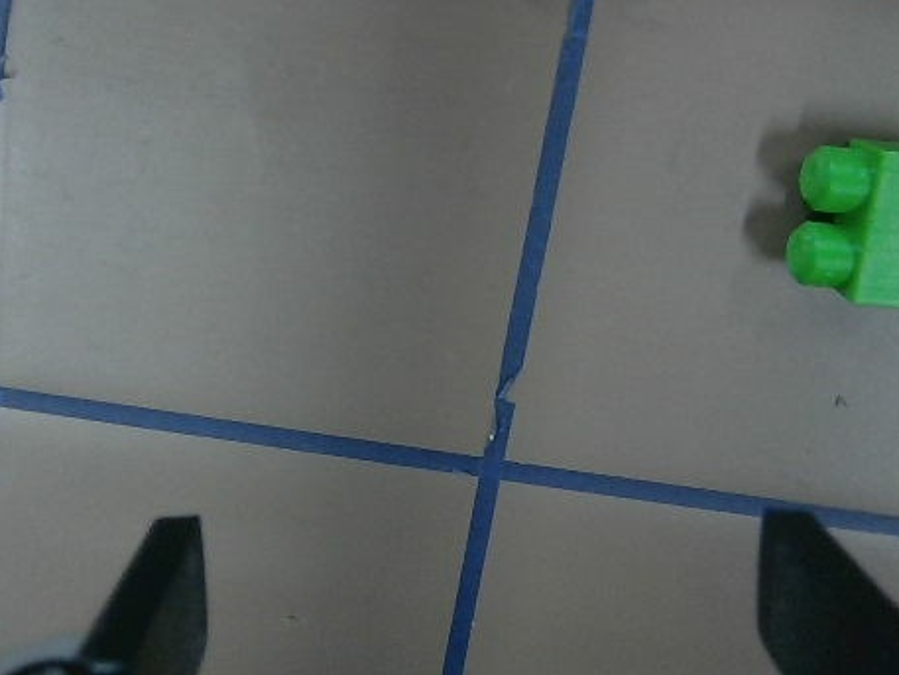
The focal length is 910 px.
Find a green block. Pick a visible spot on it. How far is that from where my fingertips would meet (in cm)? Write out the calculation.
Where the fingertips would meet: pixel (476, 534), depth ≈ 16.0 cm
Green block: pixel (898, 199), depth ≈ 35.4 cm
Forward = object depth − fingertip depth = 35.4 − 16.0 = 19.4 cm
Right of the fingertips ≈ 17.7 cm
Down from the fingertips ≈ -6.0 cm
Straight-line distance = √(forward² + right² + down²) = √(19.4² + 17.7² + (-6.0)²) = 26.9 cm
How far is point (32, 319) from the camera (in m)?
0.417
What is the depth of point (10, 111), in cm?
39.5
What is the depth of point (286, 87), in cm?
38.8
